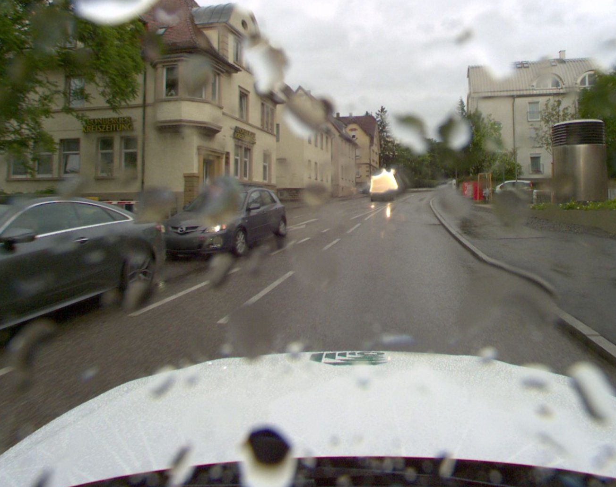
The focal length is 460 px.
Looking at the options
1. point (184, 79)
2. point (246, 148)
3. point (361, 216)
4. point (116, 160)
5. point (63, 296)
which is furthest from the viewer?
point (246, 148)

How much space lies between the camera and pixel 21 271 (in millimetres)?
4782

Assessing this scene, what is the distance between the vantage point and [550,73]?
150ft

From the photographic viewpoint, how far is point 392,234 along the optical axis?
44.0 ft

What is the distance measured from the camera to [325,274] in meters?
7.72

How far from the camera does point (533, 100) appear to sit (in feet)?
149

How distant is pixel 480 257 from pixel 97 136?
2120 centimetres

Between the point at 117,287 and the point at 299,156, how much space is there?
111 ft

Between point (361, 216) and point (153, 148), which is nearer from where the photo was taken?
point (361, 216)

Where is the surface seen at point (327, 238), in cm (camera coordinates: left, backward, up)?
(-54, -1227, 16)

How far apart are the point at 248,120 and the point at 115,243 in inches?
906

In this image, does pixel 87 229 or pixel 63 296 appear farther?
pixel 87 229

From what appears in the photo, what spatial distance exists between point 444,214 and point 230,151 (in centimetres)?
1271

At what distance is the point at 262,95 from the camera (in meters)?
29.5

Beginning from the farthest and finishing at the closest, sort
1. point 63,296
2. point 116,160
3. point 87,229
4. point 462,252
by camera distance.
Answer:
1. point 116,160
2. point 462,252
3. point 87,229
4. point 63,296

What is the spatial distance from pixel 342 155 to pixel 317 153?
1121 cm

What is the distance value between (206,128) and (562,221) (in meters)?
16.2

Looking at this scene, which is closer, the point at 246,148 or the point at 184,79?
the point at 184,79

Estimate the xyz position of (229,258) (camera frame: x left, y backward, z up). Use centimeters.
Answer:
(156, -953, -27)

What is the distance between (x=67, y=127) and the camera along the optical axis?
79.1 feet

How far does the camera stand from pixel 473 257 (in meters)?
9.02

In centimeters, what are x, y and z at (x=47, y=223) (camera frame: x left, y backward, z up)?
(305, -567, 26)

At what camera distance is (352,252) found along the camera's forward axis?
10005 millimetres
